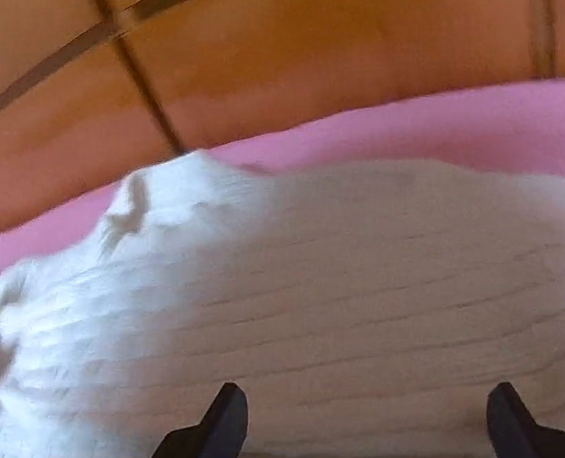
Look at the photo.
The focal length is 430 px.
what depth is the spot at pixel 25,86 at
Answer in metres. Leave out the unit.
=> 0.368
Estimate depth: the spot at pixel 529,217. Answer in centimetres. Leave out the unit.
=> 15.0
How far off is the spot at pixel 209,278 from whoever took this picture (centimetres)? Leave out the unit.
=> 19.9
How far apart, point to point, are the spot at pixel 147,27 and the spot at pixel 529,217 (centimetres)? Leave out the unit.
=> 32.5
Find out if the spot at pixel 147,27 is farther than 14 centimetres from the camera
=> yes
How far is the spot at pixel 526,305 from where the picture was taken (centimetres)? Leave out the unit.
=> 12.2
